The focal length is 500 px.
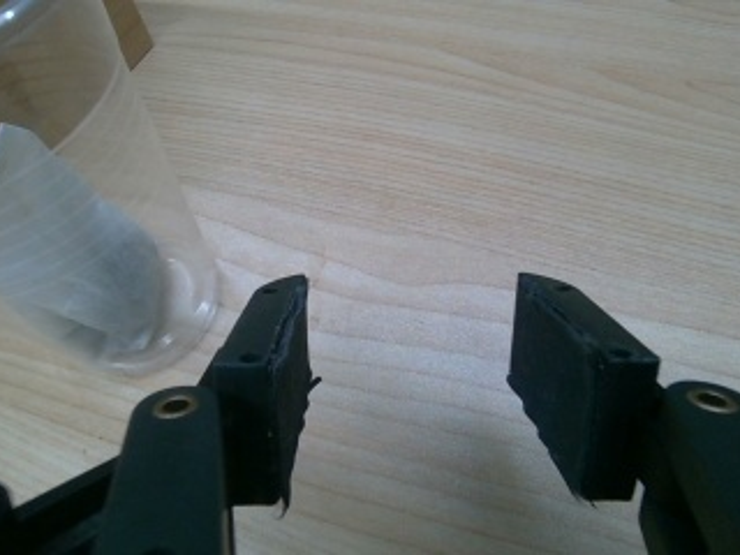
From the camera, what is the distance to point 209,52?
8.72 inches

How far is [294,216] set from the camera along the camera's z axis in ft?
0.54

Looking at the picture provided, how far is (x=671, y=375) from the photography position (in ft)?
0.41

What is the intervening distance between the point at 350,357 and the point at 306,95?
0.374 feet

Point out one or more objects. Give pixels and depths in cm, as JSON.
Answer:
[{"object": "bag", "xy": [65, 271], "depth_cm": 10.9}]

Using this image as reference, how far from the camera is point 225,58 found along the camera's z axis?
218 millimetres

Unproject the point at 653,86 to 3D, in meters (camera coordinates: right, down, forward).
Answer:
(0.105, -0.070, 0.185)

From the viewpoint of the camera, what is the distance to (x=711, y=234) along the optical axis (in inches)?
5.83

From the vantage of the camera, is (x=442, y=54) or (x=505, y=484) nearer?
(x=505, y=484)

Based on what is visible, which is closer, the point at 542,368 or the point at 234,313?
the point at 542,368

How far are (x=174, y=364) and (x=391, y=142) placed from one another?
104 millimetres

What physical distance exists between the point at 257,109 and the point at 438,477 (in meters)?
0.15

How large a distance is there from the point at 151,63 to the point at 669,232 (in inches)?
8.46

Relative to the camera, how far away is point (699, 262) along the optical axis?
0.14m

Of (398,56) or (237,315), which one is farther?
(398,56)

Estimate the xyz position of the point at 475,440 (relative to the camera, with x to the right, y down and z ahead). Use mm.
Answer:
(26, 40, 122)

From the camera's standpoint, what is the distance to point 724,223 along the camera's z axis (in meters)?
0.15

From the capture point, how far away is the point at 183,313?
5.50 inches
